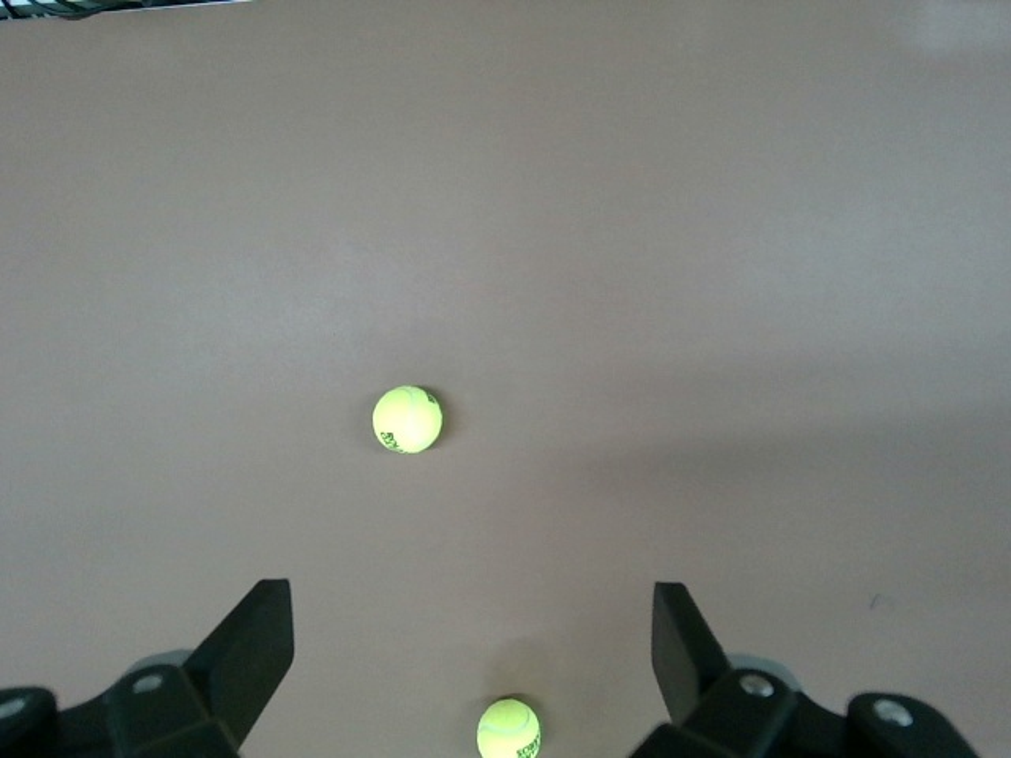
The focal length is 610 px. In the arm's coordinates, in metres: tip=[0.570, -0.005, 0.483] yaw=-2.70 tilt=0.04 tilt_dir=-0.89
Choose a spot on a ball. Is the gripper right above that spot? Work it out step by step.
Ball: at (408, 414)
Going straight down, the gripper lands at: (506, 423)
Gap right in the image ≈ -0.094 m
Gap up in the image ≈ 0.017 m
Image right, in the arm's axes = (cos(yaw), sin(yaw)) = (cos(-2.70), sin(-2.70)) = (-0.904, -0.427)
Image up, in the arm's axes = (-sin(yaw), cos(yaw)) = (0.427, -0.904)
Move = gap right × image right + gap up × image up = -0.094 × (-0.904, -0.427) + 0.017 × (0.427, -0.904) = (0.092, 0.025) m
New position = tip + move = (0.570, -0.005) + (0.092, 0.025) = (0.662, 0.020) m
Length of the move = √(0.092² + 0.025²) = 0.095 m
Lined up (within 0.02 m)? 0.095 ≥ 0.02, so no
